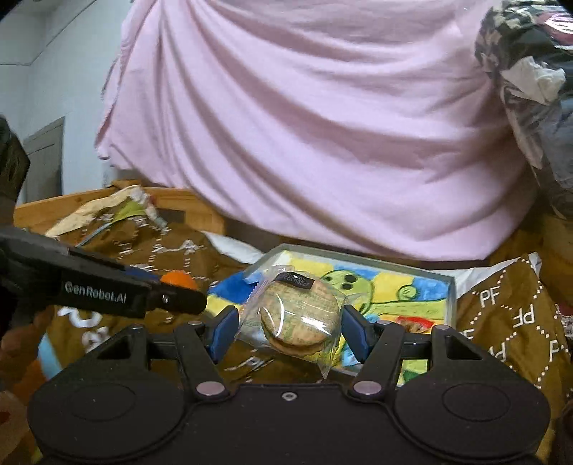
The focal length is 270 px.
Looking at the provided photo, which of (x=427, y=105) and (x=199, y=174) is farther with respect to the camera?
(x=199, y=174)

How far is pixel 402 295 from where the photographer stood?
0.426 meters

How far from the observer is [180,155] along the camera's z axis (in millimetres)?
637

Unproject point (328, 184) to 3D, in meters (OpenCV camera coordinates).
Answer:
(0.077, -0.124, 0.516)

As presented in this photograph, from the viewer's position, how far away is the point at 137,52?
21.79 inches

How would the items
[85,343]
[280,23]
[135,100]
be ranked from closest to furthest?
[85,343]
[280,23]
[135,100]

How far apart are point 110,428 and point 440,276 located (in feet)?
1.601

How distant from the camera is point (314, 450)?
0.126ft

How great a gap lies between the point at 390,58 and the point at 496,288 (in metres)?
0.499

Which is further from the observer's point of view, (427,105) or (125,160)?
(125,160)

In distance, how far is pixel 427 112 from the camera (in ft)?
1.498

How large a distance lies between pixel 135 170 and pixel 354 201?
623 millimetres

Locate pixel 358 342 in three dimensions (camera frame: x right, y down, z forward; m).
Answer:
(0.029, 0.040, 0.105)

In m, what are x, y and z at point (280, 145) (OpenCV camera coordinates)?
(-0.021, -0.211, 0.531)

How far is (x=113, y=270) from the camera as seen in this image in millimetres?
116

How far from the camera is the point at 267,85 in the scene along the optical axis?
50.4 cm

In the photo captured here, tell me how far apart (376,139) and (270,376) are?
453mm

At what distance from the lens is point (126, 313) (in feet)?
0.378

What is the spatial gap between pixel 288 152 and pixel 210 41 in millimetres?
398

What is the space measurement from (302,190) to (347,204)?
91 millimetres

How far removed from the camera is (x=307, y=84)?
50.4 centimetres

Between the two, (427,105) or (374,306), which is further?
(427,105)

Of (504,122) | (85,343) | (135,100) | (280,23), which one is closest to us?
(85,343)
